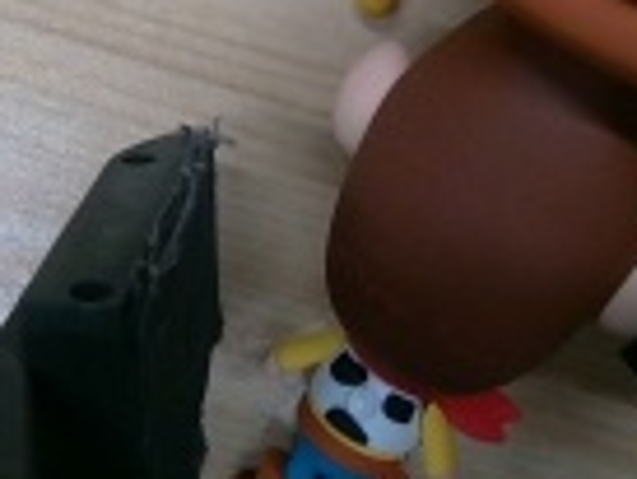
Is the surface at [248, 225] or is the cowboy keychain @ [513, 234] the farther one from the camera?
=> The surface at [248, 225] is the farther one.
